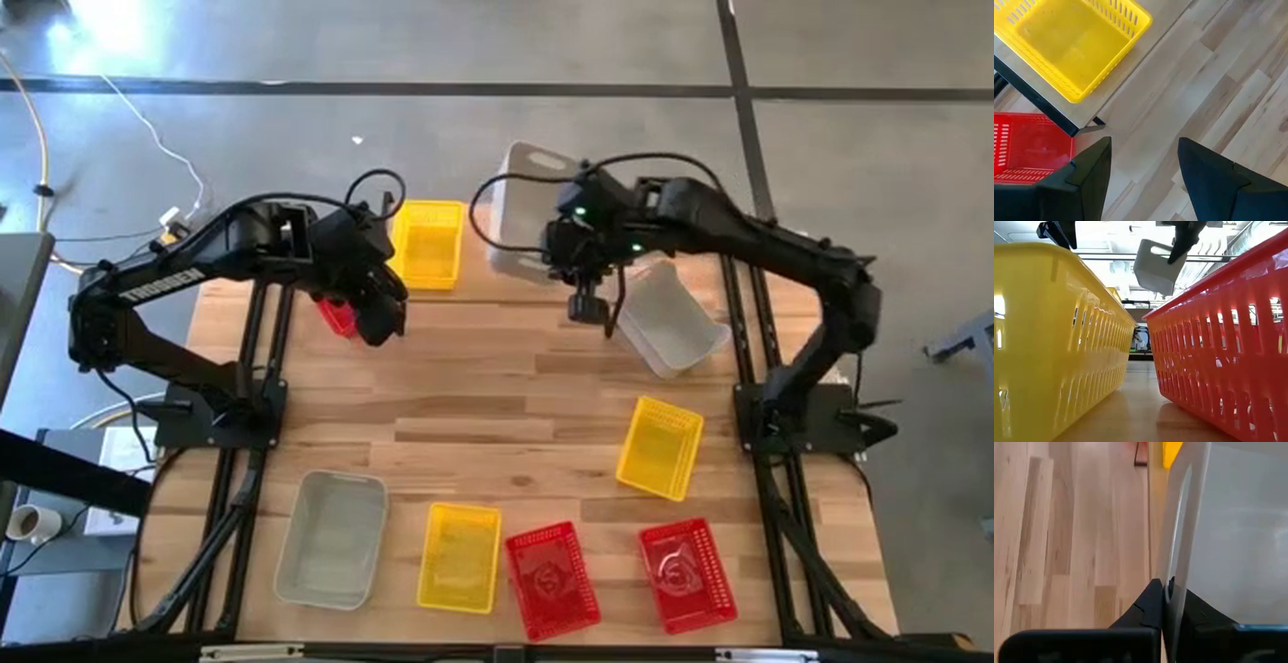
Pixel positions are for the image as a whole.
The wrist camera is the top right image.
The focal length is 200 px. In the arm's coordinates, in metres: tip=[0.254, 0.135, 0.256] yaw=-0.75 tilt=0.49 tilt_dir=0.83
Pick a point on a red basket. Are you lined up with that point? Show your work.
Red basket: pixel (1024, 148)
Spot straight below the gripper: (1137, 142)
Gap right in the picture ≈ -0.215 m
Gap up in the picture ≈ -0.011 m
Picture right, in the arm's axes = (cos(yaw), sin(yaw)) = (cos(-0.75), sin(-0.75)) = (0.732, -0.682)
Picture up, in the arm's axes = (-sin(yaw), cos(yaw)) = (0.682, 0.732)
Move = gap right * picture right + gap up * picture up = -0.215 * (0.732, -0.682) + (-0.011) * (0.682, 0.732) = (-0.165, 0.139) m
Target = tip + move = (0.254, 0.135) + (-0.165, 0.139) = (0.089, 0.274) m
Length of the move = sqrt((-0.165)^2 + 0.139^2) = 0.216 m
Lined up (within 0.02 m)? 0.216 >= 0.02, so no
